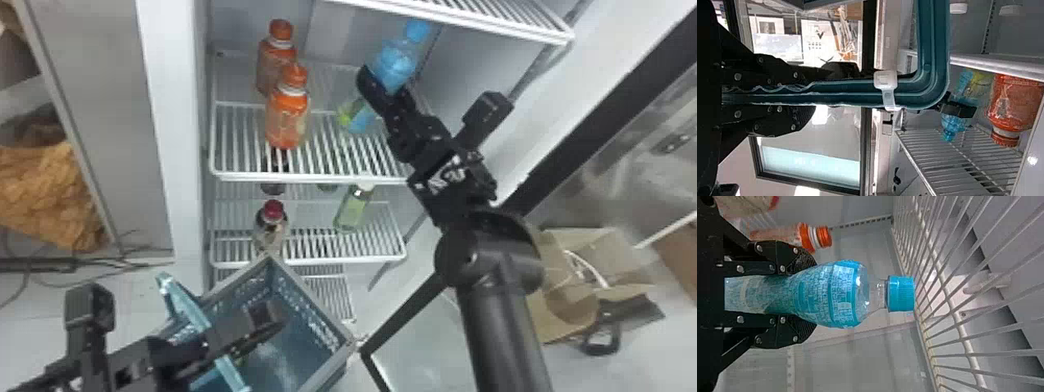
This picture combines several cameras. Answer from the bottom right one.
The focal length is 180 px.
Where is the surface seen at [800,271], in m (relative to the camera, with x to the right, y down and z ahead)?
(-0.061, -0.018, 0.149)

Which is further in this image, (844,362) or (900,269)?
(900,269)

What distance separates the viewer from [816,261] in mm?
467

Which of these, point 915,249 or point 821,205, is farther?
point 821,205

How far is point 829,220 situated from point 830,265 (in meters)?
0.344

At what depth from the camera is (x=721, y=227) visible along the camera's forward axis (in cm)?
8.9

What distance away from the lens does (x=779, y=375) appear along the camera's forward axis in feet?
1.135

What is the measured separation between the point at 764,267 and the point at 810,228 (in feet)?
0.663

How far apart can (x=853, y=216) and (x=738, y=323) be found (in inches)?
15.43

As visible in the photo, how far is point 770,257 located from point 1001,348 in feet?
1.453

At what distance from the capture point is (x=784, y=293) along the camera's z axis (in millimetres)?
142

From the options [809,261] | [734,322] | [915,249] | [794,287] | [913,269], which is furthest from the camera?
[913,269]

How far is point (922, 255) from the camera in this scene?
0.278 m

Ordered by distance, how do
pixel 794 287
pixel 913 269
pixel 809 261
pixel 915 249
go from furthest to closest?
pixel 913 269, pixel 915 249, pixel 809 261, pixel 794 287

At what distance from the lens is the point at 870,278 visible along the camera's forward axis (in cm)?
14.5

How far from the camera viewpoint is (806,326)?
0.549ft

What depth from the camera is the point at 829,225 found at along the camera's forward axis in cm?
44.5

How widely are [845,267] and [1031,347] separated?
16.82 inches

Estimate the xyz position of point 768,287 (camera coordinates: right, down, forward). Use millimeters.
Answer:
(-89, -4, 149)

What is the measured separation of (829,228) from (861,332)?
0.276 metres

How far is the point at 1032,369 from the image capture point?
34.8cm

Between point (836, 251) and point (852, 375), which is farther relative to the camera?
point (836, 251)

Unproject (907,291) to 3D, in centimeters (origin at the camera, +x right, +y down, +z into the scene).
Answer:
(2.8, -0.2, 14.4)
